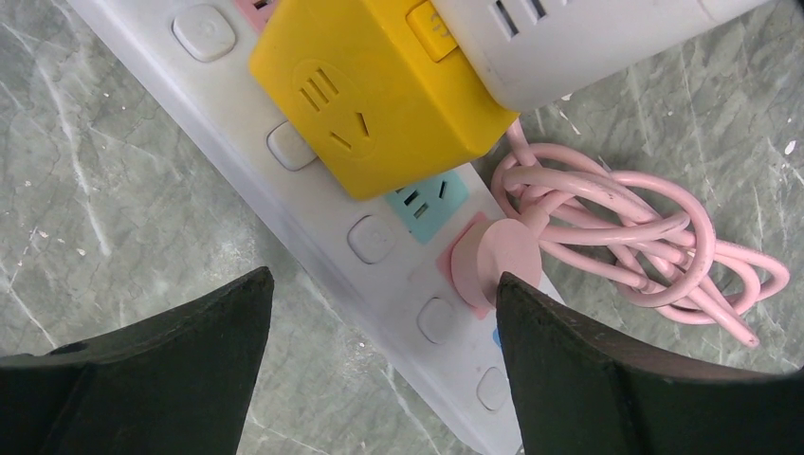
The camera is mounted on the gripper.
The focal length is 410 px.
- Fingertips: closer than 1.2 centimetres to the white power strip at 338,232? Return a boolean.
= false
